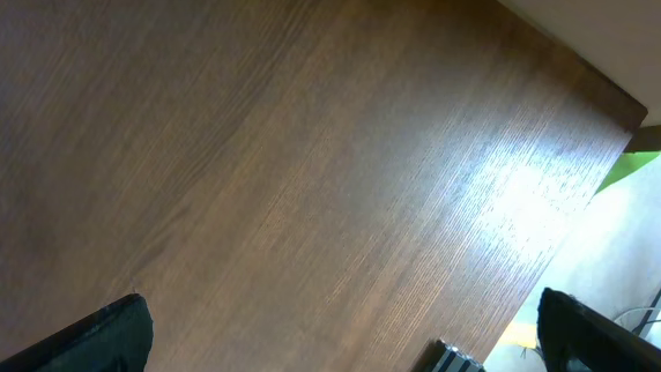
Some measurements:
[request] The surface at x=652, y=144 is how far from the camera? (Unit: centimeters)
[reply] Roughly 45.8 cm from the viewpoint.
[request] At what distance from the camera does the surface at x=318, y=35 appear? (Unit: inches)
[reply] The surface at x=318, y=35 sits about 15.9 in away.
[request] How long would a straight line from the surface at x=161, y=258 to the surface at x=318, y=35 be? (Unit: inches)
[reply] roughly 11.7 in
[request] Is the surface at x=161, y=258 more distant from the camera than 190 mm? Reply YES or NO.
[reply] YES
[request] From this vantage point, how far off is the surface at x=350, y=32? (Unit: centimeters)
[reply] Somewhere near 40.5 cm.
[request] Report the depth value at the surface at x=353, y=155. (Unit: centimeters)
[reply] Roughly 41.6 cm from the viewpoint.
